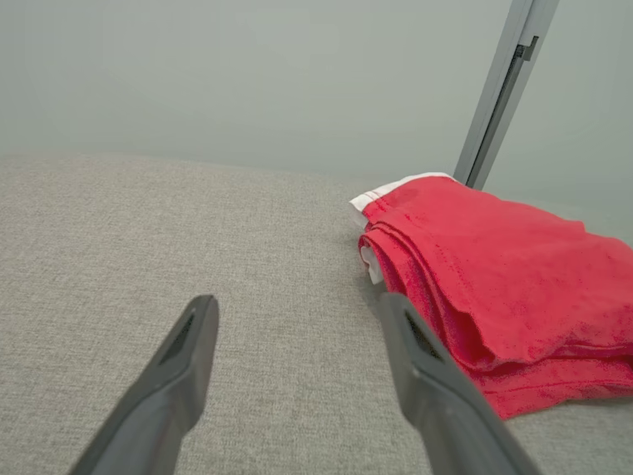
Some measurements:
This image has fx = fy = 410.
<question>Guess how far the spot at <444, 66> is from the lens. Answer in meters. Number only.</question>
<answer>0.656</answer>
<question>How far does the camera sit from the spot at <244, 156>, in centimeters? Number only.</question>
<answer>70.9</answer>
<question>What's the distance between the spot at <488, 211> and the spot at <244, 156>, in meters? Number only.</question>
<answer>0.523</answer>
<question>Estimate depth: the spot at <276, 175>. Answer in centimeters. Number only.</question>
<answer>43.1</answer>
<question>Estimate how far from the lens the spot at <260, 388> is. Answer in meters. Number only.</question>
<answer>0.189</answer>
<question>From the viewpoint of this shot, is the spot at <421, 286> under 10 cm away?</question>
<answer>Nope.</answer>
